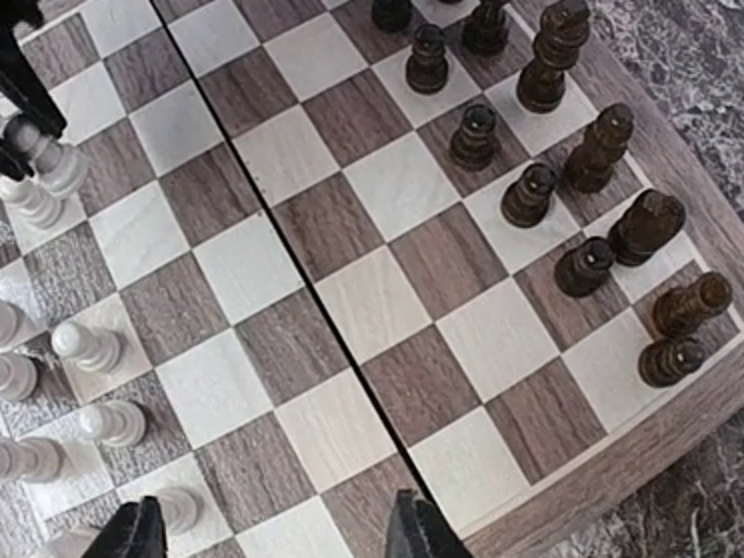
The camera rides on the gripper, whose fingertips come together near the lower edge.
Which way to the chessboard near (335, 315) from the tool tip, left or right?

Right, that's it.

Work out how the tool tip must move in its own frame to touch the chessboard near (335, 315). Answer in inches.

You'd move 0.7 in right, 1.7 in down and 4.6 in forward.

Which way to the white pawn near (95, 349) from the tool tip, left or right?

Left, that's it.

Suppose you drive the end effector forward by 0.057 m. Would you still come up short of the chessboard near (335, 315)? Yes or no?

yes

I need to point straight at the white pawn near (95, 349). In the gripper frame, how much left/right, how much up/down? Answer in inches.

To center the white pawn near (95, 349) on the tool axis, the gripper moves 2.3 in left and 2.0 in down.

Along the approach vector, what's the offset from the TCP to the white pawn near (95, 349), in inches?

Something like 4.2 in.

